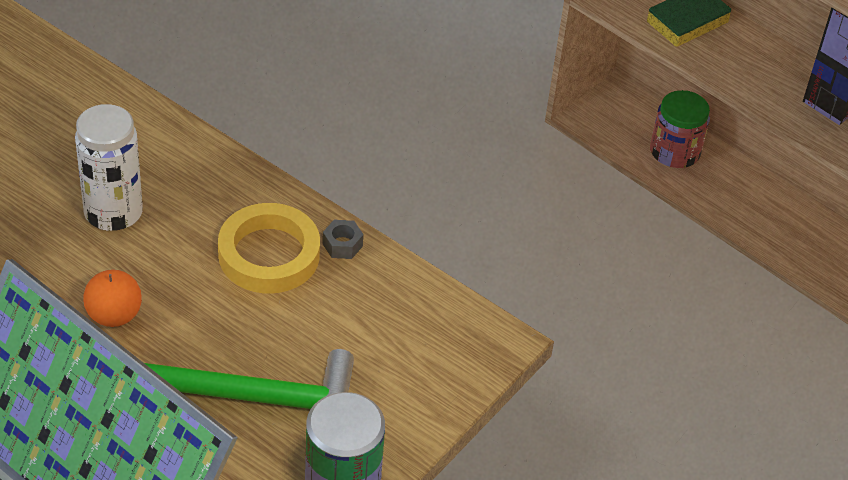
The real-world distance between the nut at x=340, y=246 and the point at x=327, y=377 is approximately 0.6 ft.
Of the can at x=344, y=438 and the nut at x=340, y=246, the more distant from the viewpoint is the nut.
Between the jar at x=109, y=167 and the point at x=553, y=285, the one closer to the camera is the jar at x=109, y=167.
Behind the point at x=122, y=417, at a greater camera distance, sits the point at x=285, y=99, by 4.7 ft.
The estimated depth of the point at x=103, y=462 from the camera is 5.5 ft.
